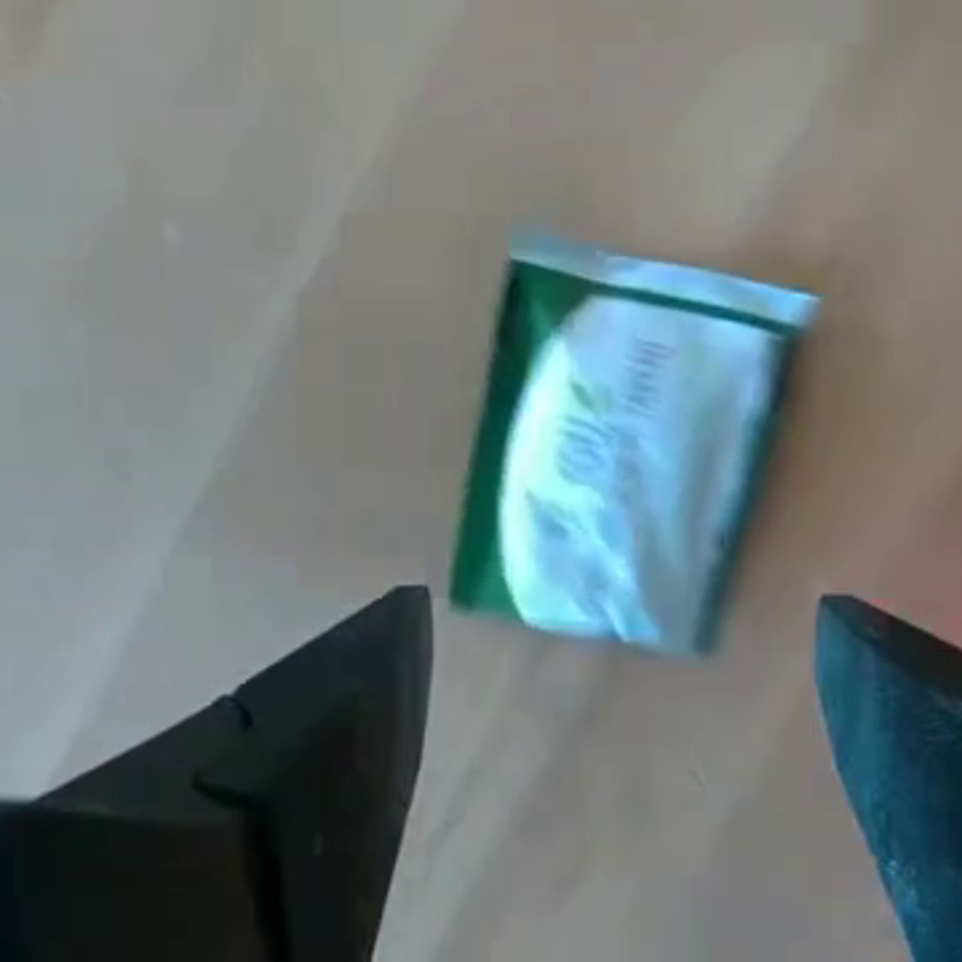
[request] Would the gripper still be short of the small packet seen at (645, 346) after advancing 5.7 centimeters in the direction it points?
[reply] Nope.
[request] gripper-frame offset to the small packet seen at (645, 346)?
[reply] 0.2 centimeters to the right; 3.3 centimeters up; 2.5 centimeters forward.
